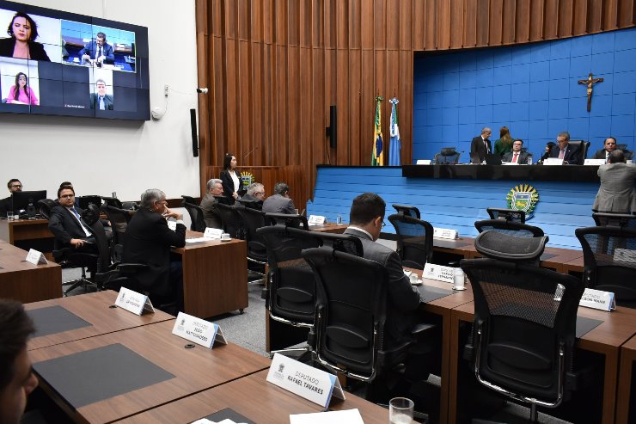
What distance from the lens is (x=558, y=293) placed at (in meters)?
2.01

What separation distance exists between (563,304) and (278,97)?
8953 mm

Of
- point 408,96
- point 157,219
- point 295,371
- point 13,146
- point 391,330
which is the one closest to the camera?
point 295,371

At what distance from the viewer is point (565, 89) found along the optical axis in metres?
9.72

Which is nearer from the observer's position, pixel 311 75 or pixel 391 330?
pixel 391 330

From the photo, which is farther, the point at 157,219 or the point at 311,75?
the point at 311,75

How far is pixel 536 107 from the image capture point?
33.0 ft

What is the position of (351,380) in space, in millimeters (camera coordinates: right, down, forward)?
(206, 1047, 3172)

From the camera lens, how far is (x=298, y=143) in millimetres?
10672

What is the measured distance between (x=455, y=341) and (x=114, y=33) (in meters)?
7.89

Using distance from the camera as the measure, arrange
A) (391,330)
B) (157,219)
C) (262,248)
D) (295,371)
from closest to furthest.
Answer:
(295,371), (391,330), (157,219), (262,248)

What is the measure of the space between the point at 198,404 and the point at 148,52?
27.7 feet

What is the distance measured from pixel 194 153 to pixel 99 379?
8147 mm

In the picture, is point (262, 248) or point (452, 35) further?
point (452, 35)

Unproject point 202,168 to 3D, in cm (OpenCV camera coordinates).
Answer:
(-219, -83, 967)

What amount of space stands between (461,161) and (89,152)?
768cm

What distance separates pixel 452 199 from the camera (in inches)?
310

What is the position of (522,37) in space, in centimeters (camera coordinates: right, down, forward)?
(399, -340, 995)

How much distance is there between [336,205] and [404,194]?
5.59ft

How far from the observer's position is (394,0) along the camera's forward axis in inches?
424

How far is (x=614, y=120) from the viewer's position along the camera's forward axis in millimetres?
9125

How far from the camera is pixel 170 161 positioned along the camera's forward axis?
9.32 metres

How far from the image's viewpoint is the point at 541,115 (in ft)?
32.8
